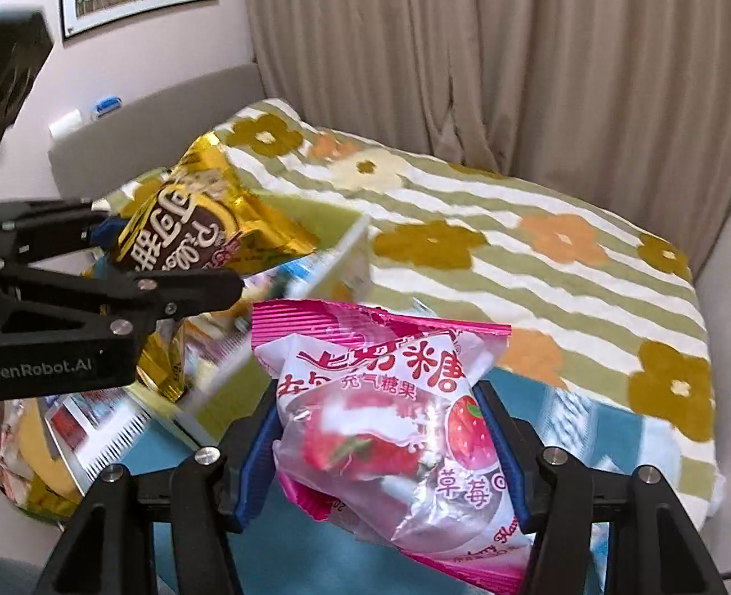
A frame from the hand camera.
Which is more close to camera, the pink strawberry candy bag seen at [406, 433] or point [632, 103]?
pink strawberry candy bag seen at [406, 433]

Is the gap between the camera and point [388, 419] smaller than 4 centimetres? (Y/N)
N.

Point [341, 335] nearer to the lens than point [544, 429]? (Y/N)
Y.

